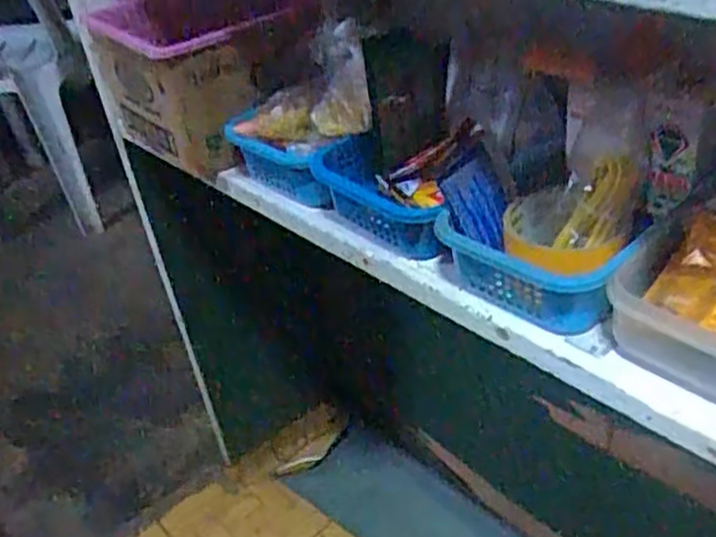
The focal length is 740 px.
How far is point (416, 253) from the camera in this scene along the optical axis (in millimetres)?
548

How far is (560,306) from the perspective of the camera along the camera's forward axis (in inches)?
17.42

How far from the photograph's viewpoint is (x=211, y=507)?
1189 mm

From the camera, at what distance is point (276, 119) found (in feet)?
2.049

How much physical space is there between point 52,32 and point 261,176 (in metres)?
1.422

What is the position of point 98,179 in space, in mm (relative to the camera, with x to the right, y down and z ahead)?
(-745, -257, 2202)

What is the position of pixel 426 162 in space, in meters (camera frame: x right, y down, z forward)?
(0.055, -0.084, 0.585)

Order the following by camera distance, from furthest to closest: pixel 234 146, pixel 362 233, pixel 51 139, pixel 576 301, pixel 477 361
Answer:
pixel 51 139, pixel 477 361, pixel 234 146, pixel 362 233, pixel 576 301

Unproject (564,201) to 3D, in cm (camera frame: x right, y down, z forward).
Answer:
(13.9, -4.5, 48.8)

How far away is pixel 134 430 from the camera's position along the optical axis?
1470 mm

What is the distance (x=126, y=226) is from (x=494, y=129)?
170.7 cm

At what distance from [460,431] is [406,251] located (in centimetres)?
64.7

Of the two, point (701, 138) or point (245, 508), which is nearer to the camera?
point (701, 138)

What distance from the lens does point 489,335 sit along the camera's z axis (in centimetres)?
49.2

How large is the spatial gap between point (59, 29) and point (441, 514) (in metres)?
1.412

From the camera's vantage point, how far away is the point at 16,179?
2.260m

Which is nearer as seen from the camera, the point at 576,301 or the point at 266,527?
the point at 576,301

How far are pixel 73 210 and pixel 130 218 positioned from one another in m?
0.271

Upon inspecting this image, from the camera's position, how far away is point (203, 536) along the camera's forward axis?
3.767 ft

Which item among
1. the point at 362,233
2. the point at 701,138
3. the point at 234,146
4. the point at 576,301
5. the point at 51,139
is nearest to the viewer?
the point at 576,301

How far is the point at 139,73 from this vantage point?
26.73 inches

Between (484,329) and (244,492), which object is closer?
(484,329)

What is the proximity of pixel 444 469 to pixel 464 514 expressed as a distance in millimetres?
76
